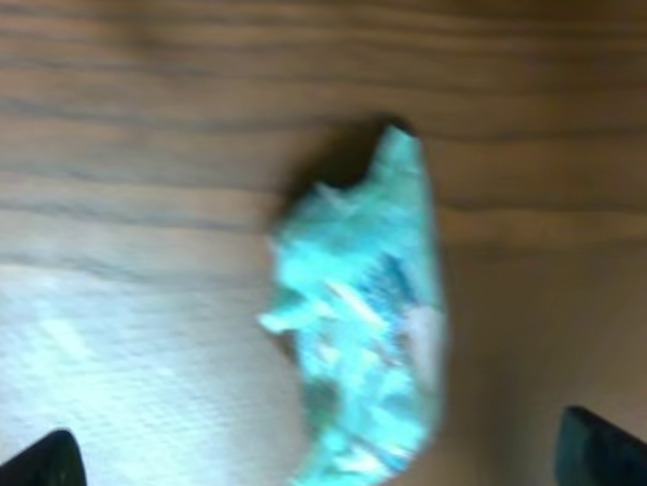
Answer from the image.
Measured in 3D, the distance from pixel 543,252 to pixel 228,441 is 0.15 metres.
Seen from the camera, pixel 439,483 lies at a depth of 0.27 metres.
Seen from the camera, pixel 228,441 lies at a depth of 0.23 metres.
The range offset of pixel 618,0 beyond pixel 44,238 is 0.03 metres.
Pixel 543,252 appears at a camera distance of 0.24 metres.
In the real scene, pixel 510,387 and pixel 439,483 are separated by 0.06 metres, point to point.
